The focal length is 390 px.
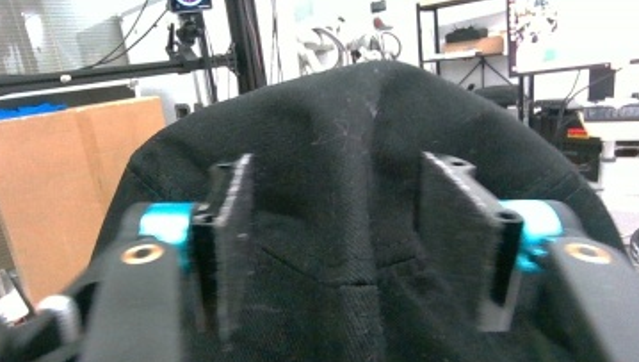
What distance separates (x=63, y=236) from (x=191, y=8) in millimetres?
1206

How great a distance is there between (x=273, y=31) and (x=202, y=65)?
0.258 meters

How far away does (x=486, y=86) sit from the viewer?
3128 mm

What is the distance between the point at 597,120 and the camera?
1257 millimetres

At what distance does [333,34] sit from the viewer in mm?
2984

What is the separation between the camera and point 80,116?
5.249 feet

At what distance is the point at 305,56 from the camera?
284.0cm

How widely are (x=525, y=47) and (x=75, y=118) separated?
1.860 metres

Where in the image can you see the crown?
(347, 125)

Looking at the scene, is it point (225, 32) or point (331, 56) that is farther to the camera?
point (331, 56)

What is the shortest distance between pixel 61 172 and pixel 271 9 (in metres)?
1.147

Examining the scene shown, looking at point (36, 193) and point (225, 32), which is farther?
point (36, 193)

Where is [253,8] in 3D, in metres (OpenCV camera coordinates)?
(-0.210, -0.548, 1.199)

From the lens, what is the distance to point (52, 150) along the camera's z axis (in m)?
1.557

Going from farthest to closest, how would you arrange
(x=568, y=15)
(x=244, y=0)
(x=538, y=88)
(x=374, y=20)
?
(x=374, y=20)
(x=538, y=88)
(x=568, y=15)
(x=244, y=0)

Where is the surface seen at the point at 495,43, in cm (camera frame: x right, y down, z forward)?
(124.0, -97.0, 276.8)

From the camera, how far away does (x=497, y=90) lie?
9.318 feet

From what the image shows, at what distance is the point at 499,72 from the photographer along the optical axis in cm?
304.9
